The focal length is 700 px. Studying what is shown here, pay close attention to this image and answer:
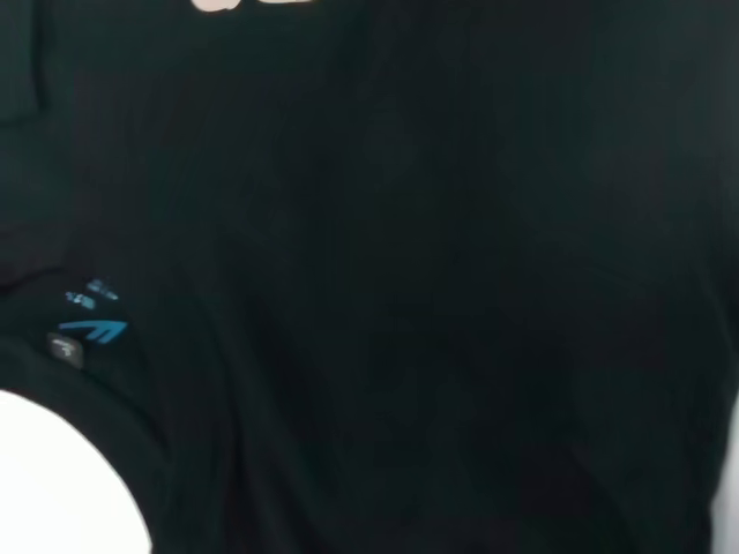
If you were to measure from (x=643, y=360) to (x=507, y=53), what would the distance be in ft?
0.332

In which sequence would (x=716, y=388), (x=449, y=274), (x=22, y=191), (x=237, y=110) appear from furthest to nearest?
(x=22, y=191)
(x=237, y=110)
(x=449, y=274)
(x=716, y=388)

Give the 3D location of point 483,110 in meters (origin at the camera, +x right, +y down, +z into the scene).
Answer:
(0.034, -0.053, 0.221)

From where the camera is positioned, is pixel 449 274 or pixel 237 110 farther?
pixel 237 110

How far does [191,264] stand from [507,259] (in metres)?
0.129

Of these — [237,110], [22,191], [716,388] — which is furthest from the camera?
[22,191]

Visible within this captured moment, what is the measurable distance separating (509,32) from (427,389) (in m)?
0.115

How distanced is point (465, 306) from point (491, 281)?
1.2 cm

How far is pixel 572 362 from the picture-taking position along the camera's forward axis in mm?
205

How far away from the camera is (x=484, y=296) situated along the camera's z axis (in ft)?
0.718

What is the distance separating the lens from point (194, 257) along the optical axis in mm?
277

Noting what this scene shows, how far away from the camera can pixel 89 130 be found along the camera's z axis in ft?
1.013

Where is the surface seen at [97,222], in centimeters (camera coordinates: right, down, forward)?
(-12.0, -2.4, 30.3)

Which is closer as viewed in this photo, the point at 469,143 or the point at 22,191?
the point at 469,143

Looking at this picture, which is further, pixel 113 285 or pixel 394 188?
pixel 113 285

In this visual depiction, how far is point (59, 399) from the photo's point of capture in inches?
12.15

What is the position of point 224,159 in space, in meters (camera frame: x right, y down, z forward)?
(-0.059, -0.046, 0.271)

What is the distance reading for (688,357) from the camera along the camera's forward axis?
0.191m

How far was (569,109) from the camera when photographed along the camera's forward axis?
0.684 ft

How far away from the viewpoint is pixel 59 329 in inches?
12.25

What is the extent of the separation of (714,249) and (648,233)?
0.017 m

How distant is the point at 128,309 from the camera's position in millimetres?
293

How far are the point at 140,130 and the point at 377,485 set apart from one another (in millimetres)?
174
